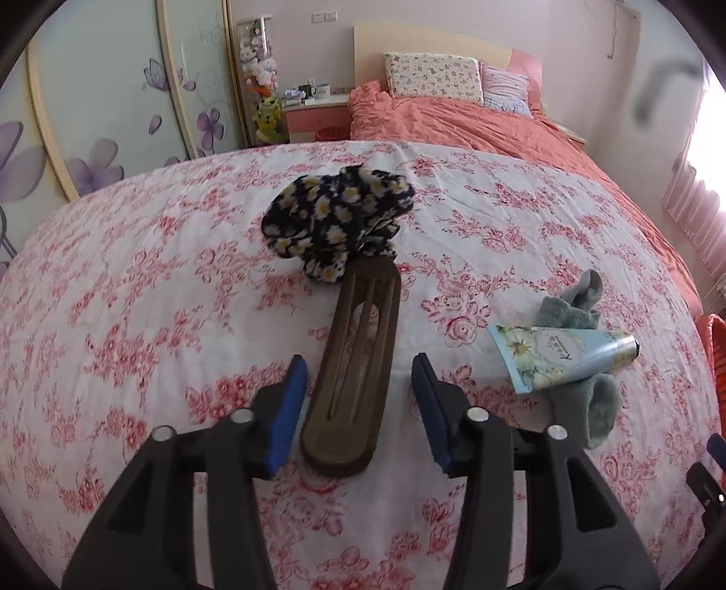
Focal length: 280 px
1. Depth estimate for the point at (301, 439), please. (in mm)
99 mm.
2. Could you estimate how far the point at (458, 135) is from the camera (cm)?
101.5 cm.
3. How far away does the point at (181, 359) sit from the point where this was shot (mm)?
128 mm.
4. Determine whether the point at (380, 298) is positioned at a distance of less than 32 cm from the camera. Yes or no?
Yes.
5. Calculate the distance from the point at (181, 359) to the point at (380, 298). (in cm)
11.3 cm.
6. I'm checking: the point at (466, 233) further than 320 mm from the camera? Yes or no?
No.
